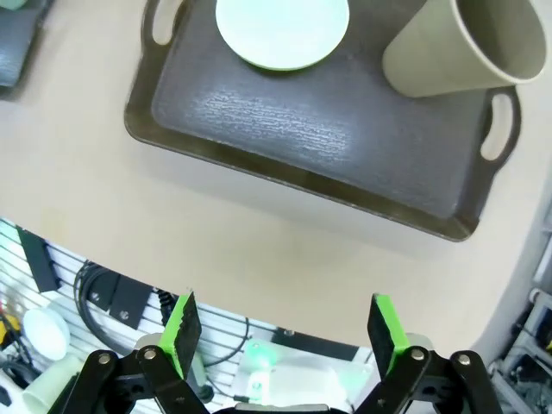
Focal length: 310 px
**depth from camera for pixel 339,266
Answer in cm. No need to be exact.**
Pixel 339,266 sits about 33 cm away.

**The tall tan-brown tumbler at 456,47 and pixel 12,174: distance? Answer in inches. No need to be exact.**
Around 19 in, point to point.

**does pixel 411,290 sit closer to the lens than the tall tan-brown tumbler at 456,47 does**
no

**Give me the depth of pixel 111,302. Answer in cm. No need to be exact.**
About 48 cm.

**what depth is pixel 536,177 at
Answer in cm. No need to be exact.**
Depth: 32 cm.

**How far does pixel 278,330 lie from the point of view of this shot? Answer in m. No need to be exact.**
Pixel 278,330 sits about 0.50 m away.

